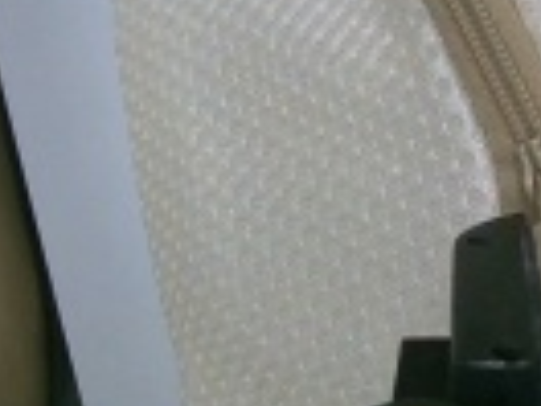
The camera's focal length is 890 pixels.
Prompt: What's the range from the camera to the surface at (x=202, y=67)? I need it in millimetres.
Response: approx. 137 mm

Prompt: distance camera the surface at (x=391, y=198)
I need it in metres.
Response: approx. 0.108 m

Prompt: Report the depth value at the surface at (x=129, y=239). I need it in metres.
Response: approx. 0.177 m

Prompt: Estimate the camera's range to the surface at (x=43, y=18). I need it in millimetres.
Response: approx. 192 mm

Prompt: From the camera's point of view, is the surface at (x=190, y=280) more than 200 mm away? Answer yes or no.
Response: no

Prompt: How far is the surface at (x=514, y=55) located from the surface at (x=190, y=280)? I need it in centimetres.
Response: approx. 6.5 cm

